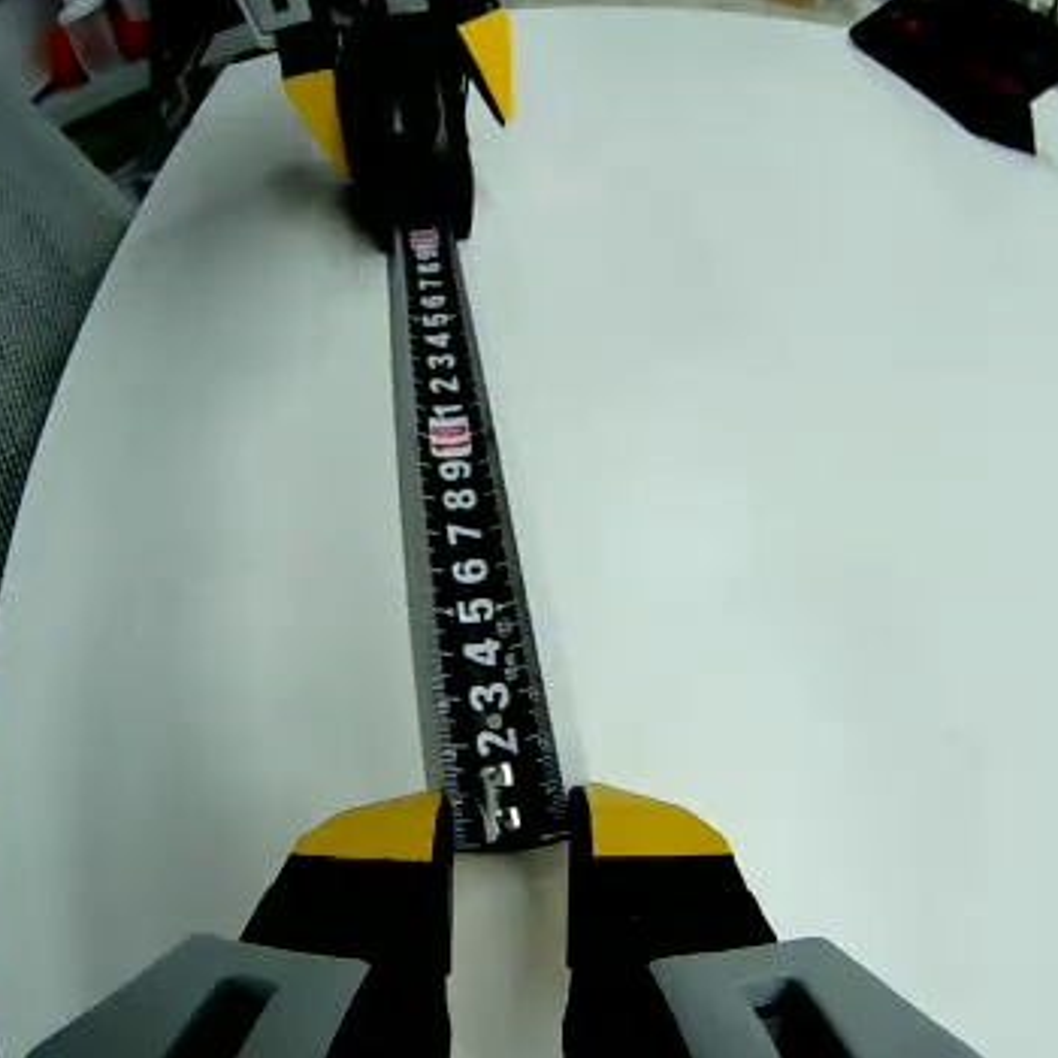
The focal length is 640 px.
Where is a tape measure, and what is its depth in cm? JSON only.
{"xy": [488, 720], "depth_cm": 12.5}
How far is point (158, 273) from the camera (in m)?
0.245
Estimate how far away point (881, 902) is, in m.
0.104
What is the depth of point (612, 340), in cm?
20.4
